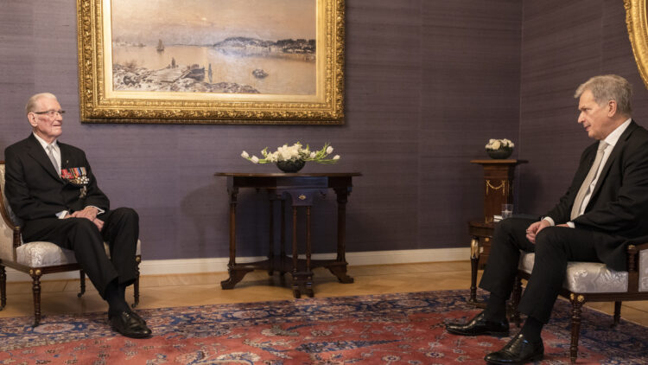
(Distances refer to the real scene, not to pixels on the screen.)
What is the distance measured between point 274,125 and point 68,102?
65.9 inches

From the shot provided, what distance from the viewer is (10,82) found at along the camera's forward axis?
14.3 ft

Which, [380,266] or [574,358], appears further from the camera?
[380,266]

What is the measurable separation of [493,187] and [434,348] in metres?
2.40

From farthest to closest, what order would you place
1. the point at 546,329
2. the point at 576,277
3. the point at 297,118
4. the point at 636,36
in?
the point at 297,118 > the point at 636,36 > the point at 546,329 > the point at 576,277

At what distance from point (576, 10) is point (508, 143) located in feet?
4.11

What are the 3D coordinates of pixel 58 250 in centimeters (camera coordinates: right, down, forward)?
(-155, 40, 325)

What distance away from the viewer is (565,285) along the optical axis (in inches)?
105

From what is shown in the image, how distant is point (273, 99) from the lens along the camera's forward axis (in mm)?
4844

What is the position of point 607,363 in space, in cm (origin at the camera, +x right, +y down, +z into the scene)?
(135, 86, 265)

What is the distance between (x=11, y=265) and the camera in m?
3.38

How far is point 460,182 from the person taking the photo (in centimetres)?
541

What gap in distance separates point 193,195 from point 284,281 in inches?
42.9

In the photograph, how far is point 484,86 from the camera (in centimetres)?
543

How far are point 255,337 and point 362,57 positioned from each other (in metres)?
2.97

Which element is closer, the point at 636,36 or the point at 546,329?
the point at 546,329

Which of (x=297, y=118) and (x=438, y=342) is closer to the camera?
(x=438, y=342)

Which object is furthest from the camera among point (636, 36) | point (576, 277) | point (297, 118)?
point (297, 118)

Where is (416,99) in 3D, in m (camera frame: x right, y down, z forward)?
(0.88, -0.78, 5.27)

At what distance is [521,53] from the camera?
5.51 meters

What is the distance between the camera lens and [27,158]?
3463mm

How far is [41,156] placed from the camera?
3488 millimetres

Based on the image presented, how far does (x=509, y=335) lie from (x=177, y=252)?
2.85m
